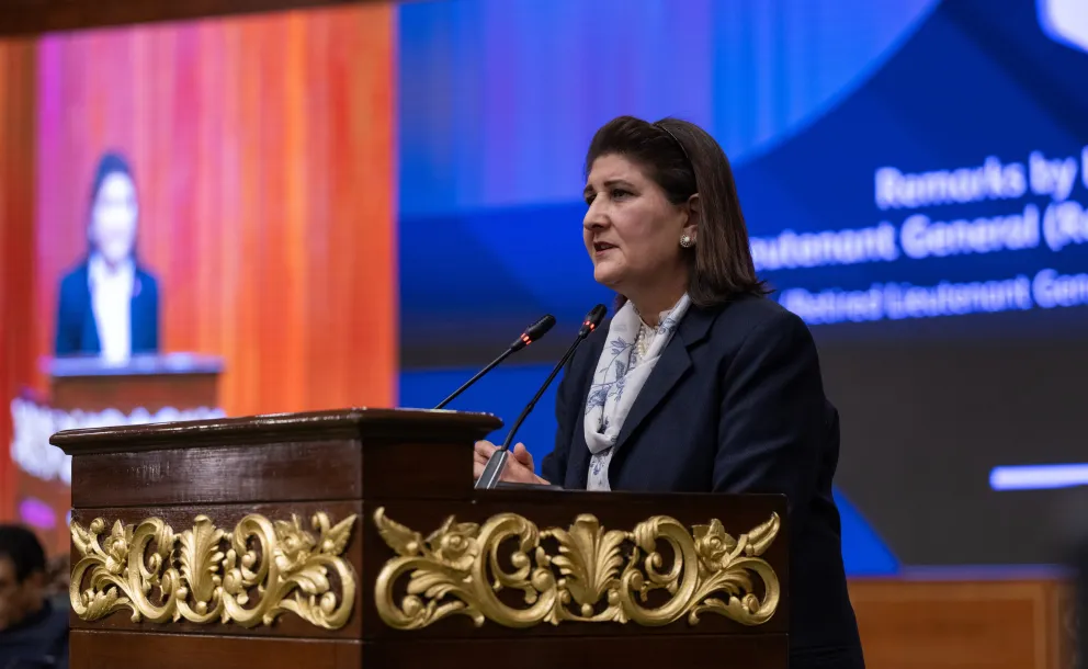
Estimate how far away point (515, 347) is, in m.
4.52
